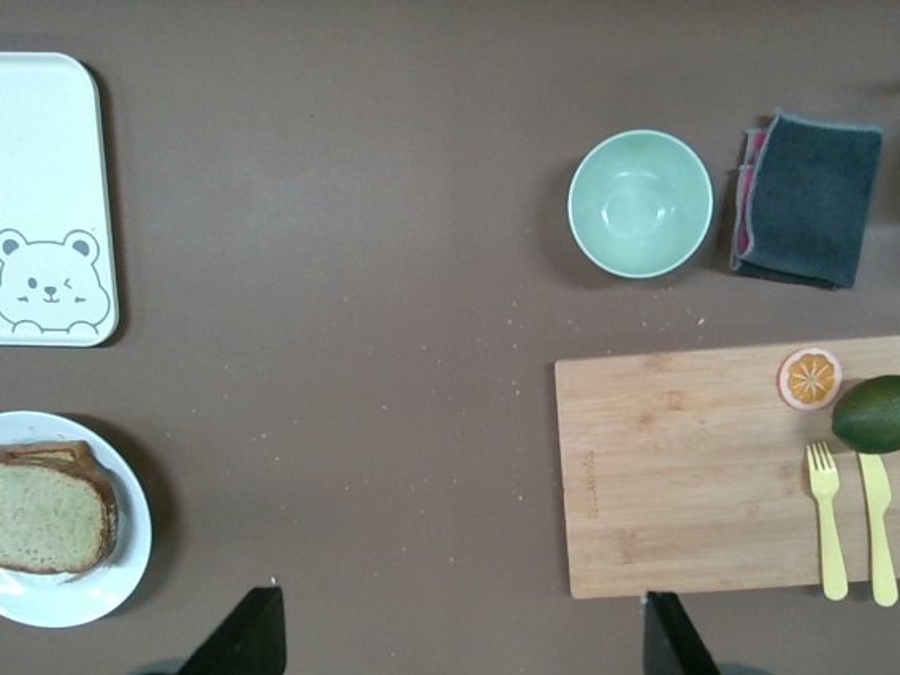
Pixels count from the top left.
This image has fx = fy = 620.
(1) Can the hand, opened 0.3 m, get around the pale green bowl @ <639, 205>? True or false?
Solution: True
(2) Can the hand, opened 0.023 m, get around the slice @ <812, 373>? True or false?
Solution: False
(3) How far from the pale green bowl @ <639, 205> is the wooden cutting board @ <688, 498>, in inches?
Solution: Around 10.9 in
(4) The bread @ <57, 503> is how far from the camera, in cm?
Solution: Around 57.0 cm
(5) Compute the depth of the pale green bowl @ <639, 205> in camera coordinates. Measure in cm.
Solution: Around 54.6 cm
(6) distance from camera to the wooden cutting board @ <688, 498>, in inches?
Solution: Around 23.1 in
